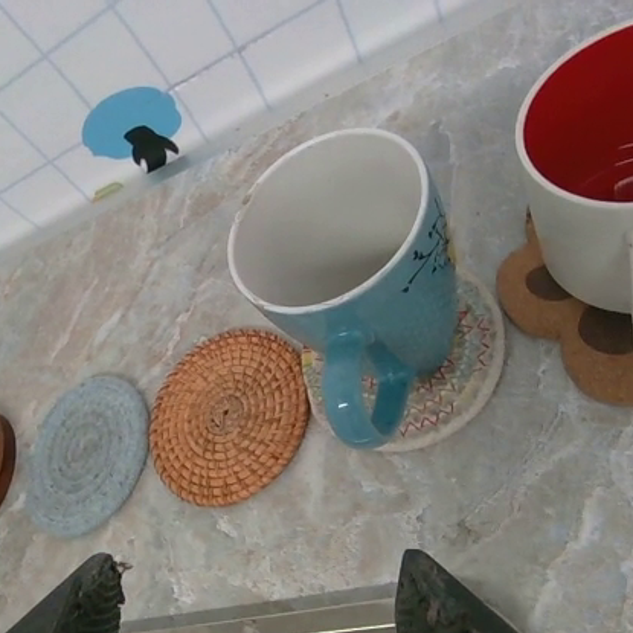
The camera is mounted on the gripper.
As seen in the photo, from the brown coaster at pixel (231, 412) the gripper is off to the right.
Vertical direction in the photo, the brown coaster at pixel (231, 412) to the red-lined cup: up.
Left/right direction to push the brown coaster at pixel (231, 412) to the grey-blue coaster at pixel (92, 443): left.
The vertical direction in the picture that takes the grey-blue coaster at pixel (92, 443) to the red-lined cup is up.
